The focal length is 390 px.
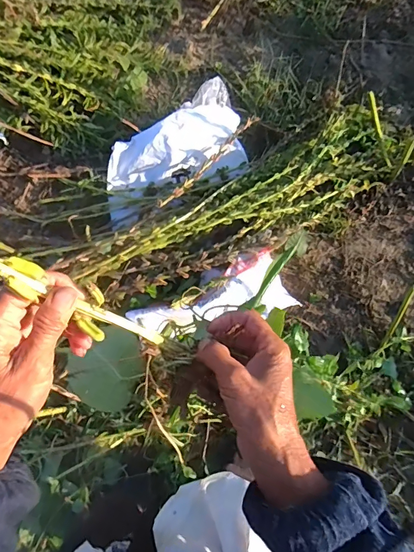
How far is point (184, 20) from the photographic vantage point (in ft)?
4.916

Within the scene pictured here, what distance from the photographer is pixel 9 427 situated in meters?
0.262

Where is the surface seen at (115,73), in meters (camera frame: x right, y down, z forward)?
(-0.330, -0.733, 1.417)

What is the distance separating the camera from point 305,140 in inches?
51.08

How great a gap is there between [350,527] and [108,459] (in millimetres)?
976

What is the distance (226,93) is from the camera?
1.347 metres

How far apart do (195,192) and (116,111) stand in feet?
1.360

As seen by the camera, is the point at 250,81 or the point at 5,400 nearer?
the point at 5,400

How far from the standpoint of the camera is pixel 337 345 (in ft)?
3.816

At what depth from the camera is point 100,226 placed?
1297mm

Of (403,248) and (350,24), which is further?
(350,24)

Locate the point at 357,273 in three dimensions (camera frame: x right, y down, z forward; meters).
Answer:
(0.477, -0.007, 1.241)

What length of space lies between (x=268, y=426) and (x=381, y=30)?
1730mm

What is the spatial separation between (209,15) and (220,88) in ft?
1.195

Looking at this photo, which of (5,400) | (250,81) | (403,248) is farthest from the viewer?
(250,81)

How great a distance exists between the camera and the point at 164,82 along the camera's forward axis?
4.753 feet

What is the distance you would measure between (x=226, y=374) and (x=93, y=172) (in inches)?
45.89

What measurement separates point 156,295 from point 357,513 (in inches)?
37.58

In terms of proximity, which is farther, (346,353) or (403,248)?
(403,248)

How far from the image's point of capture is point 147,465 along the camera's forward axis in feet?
3.566

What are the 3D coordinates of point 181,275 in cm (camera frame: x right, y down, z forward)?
(-7.4, -0.1, 112.7)

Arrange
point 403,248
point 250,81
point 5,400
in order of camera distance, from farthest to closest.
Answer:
point 250,81
point 403,248
point 5,400

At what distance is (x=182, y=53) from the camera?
146.1 centimetres
